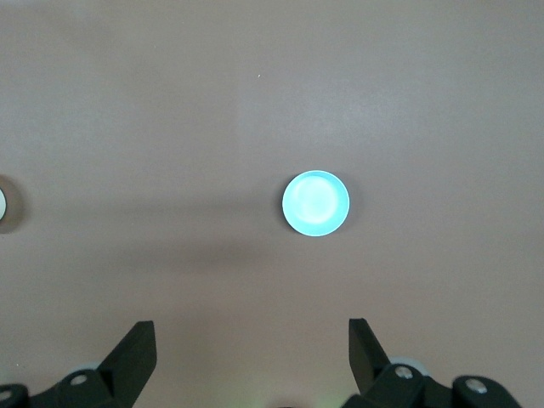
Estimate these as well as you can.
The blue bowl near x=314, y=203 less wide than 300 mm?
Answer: yes
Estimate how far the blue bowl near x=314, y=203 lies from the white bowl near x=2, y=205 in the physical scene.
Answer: 614 mm
